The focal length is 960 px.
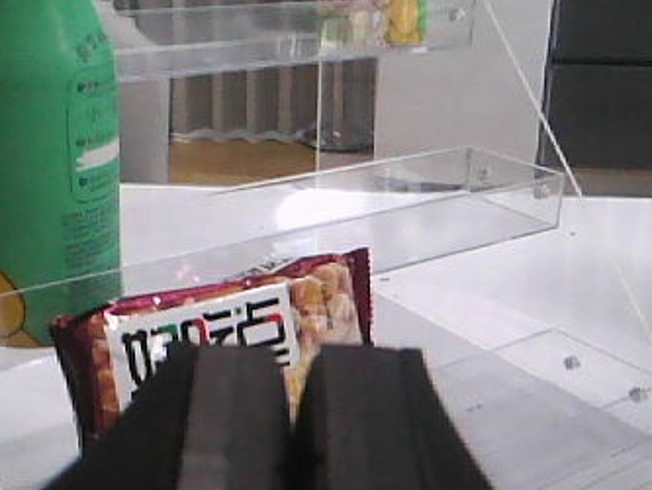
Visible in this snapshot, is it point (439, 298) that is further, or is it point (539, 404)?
point (439, 298)

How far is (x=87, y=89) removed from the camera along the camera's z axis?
359mm

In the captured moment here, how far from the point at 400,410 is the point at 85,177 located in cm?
29.1

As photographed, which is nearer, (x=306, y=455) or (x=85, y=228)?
(x=306, y=455)

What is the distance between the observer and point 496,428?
1.758ft

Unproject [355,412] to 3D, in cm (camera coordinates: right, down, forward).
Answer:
(0.3, 1.7, 9.8)

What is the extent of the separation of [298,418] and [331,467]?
0.022m

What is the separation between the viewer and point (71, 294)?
0.374 meters

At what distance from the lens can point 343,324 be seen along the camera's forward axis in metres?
0.411

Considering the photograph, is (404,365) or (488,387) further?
(488,387)

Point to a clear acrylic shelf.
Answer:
[259,181]

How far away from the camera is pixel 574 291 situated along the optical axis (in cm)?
72.6

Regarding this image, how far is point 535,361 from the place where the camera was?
61.0 cm

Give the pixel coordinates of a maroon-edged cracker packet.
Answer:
(228,338)

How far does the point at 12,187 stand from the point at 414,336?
0.344 metres

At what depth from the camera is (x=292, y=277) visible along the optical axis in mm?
398

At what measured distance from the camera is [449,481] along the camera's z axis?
88 millimetres

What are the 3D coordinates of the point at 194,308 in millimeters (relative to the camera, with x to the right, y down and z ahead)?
(-51, 24, 370)

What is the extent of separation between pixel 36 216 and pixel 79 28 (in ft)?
0.241
